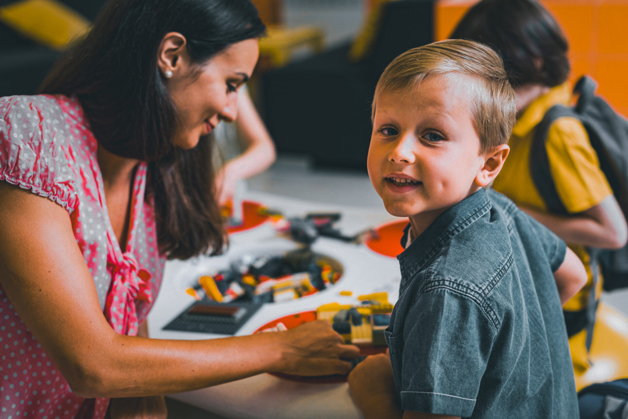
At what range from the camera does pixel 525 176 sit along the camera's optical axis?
51.4 inches

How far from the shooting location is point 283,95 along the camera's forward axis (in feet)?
14.1

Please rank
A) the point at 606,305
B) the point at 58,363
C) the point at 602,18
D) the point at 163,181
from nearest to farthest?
the point at 58,363 → the point at 163,181 → the point at 606,305 → the point at 602,18

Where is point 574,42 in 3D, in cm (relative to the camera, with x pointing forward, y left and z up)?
(303, -150, 96)

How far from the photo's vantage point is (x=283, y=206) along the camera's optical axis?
68.4 inches

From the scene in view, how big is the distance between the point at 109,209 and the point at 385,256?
67cm

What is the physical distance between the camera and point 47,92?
0.95m

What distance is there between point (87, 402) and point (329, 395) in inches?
16.3

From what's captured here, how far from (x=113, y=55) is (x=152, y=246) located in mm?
380

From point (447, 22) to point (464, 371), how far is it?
278 centimetres

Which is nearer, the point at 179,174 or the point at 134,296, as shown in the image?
the point at 134,296

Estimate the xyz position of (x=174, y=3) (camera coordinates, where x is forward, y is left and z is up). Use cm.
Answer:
(86, 23, 34)

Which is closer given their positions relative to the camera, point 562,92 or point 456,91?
point 456,91

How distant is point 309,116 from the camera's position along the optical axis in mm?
4250

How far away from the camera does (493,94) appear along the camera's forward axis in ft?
2.20

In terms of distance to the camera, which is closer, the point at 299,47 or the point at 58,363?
the point at 58,363

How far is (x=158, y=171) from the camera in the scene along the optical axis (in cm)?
111

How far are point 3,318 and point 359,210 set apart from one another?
42.7 inches

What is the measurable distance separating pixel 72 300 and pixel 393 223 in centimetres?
100

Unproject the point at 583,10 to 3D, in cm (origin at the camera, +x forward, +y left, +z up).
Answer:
(295, -151, 112)

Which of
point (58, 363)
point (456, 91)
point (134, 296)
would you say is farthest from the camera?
point (134, 296)

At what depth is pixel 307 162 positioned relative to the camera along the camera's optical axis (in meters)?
4.51

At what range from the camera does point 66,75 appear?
0.93 meters
